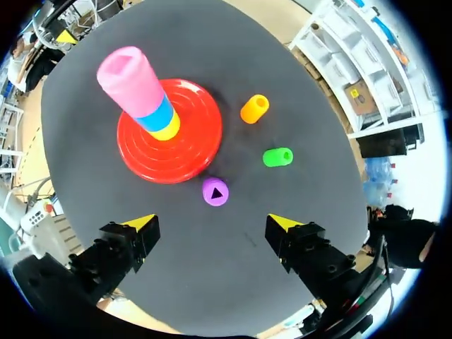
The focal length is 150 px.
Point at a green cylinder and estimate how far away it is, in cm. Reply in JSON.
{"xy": [277, 157], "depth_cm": 19.9}
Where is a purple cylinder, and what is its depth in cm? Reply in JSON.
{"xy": [215, 191], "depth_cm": 18.1}
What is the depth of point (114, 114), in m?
0.216
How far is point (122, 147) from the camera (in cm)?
19.6
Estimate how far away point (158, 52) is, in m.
0.225
